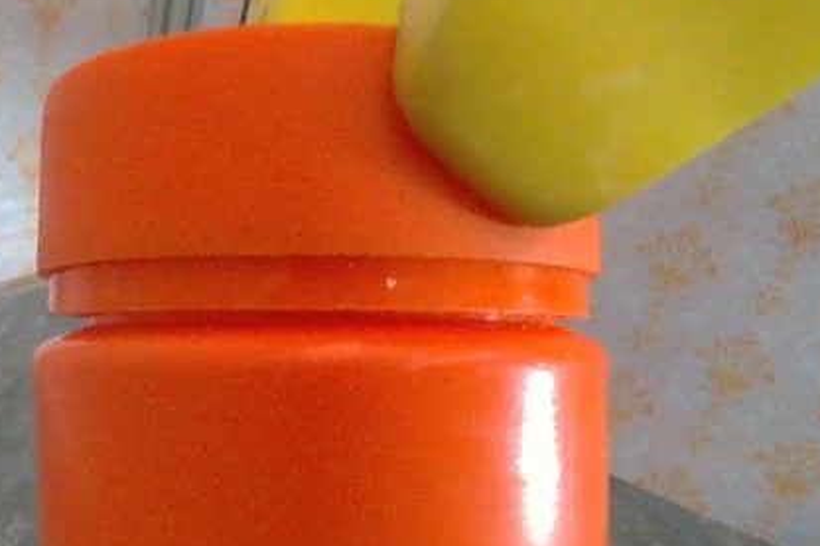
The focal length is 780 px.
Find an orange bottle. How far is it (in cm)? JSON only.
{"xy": [322, 410], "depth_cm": 5.1}
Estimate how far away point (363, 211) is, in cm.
5.2
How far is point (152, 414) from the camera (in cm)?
5.3
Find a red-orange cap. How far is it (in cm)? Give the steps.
Pixel: (257, 140)
Edge pixels: (318, 257), (323, 26)
Apparent span = sqrt((323 - 318)^2 + (257 - 26)^2) = 231 px
Actual span ≈ 1.6 cm
Depth = focal length * actual span / apparent span = 780 * 1.6 / 231 = 5.4 cm
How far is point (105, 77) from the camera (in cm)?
5.7
